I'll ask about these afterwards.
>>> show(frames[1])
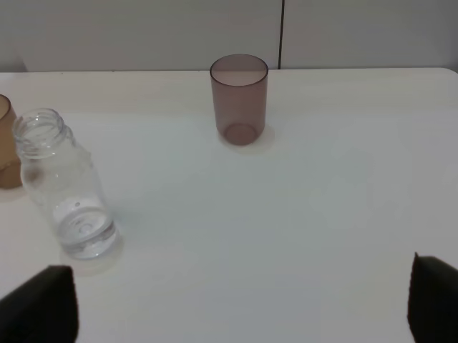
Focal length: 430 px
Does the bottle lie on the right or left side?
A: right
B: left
B
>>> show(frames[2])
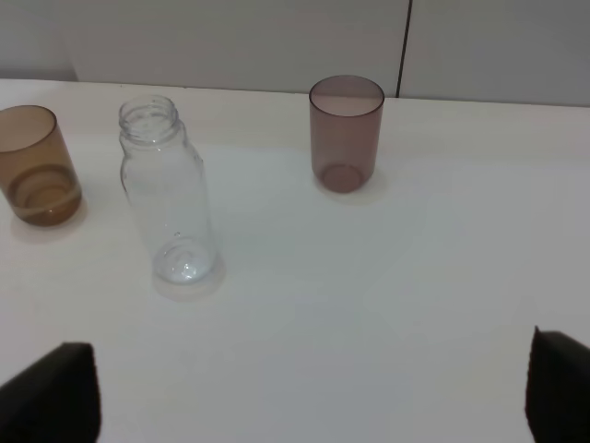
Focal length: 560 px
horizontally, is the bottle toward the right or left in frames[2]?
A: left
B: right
A
